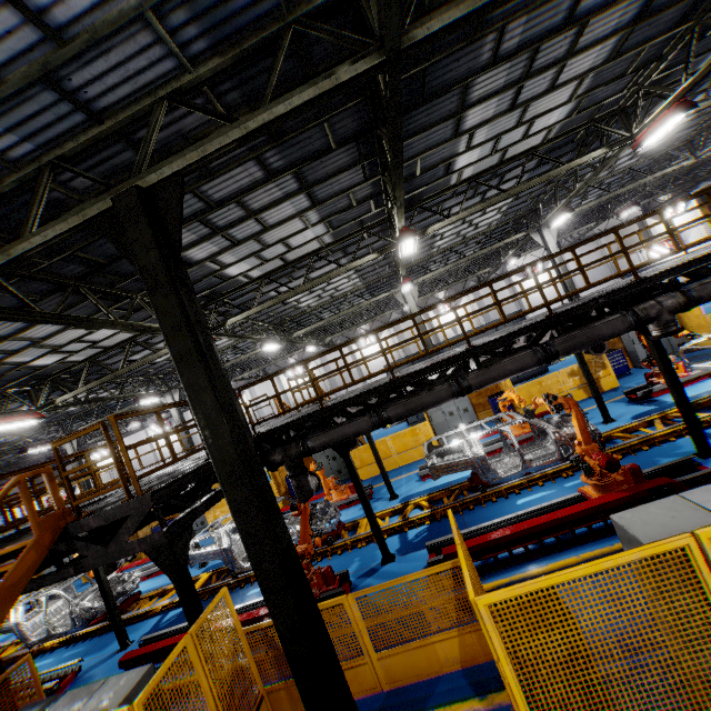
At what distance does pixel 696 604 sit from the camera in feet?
10.2

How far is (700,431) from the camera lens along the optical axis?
7938mm

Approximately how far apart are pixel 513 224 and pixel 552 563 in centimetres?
1837

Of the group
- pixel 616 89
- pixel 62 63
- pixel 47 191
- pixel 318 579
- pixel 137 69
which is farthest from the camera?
pixel 616 89

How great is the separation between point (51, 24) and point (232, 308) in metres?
11.3

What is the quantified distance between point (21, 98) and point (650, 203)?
41634mm

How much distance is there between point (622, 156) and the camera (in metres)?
16.0

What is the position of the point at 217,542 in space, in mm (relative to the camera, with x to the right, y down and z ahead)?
(-4240, 5739, 10898)

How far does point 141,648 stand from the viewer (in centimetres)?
844

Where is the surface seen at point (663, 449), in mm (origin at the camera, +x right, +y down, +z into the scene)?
(7730, 2354, 8914)

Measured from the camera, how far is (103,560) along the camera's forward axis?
5.60 meters

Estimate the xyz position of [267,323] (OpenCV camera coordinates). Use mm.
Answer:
(-4802, -1721, 19328)

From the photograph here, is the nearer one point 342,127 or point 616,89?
point 342,127

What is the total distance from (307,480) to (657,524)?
6.92 metres

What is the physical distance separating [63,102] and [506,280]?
33.8 m

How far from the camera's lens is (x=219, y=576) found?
1241cm

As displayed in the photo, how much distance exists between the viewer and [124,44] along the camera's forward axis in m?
4.10

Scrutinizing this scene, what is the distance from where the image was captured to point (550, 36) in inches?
263

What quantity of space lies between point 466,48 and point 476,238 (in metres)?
14.3

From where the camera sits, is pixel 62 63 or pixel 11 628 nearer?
pixel 62 63

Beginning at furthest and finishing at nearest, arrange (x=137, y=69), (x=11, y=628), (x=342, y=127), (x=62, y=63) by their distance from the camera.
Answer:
(x=11, y=628)
(x=342, y=127)
(x=137, y=69)
(x=62, y=63)

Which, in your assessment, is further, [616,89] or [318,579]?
[616,89]

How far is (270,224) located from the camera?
370 inches
